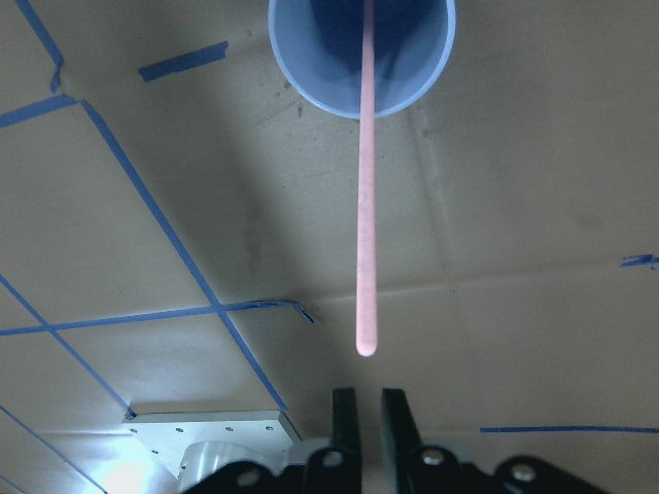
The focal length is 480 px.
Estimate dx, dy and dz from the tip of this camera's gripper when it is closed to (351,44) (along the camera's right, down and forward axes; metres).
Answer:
(-0.002, -0.170, 0.104)

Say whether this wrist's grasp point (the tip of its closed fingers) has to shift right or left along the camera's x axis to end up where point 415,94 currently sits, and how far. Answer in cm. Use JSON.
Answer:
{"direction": "right", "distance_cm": 2.5}

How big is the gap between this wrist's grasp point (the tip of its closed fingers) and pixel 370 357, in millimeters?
357

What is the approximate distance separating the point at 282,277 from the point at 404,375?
18.1 cm

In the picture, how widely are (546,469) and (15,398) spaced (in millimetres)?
823

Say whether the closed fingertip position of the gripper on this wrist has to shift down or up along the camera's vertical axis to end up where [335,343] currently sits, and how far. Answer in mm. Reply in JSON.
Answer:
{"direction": "down", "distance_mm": 45}

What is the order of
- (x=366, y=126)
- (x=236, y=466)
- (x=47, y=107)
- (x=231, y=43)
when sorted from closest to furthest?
(x=236, y=466) < (x=366, y=126) < (x=231, y=43) < (x=47, y=107)

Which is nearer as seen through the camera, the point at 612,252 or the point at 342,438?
the point at 342,438

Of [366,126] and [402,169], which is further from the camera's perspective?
[402,169]

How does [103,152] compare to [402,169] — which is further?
[103,152]

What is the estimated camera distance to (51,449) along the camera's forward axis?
81.5cm

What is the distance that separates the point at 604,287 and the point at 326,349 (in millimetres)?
273

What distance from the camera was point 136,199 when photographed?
41.9cm

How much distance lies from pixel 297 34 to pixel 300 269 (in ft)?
0.825

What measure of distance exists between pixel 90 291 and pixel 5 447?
1.825 feet

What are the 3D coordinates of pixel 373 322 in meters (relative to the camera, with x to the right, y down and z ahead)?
(0.012, 0.025, 0.152)

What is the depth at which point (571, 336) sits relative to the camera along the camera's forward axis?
441 mm

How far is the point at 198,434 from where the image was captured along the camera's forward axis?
0.668 m

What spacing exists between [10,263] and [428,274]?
1.435 feet

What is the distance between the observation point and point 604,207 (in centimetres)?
35.1

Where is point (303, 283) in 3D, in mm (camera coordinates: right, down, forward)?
(-31, 38, 454)

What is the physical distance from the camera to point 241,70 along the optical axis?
0.328m

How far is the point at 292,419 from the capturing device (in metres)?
0.619

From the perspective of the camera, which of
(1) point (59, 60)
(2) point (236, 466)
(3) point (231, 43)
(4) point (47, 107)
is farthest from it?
(4) point (47, 107)

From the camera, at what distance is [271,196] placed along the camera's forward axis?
393mm

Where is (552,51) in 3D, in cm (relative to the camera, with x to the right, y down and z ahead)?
(13.2, -11.7, 28.9)

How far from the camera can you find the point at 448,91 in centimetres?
31.5
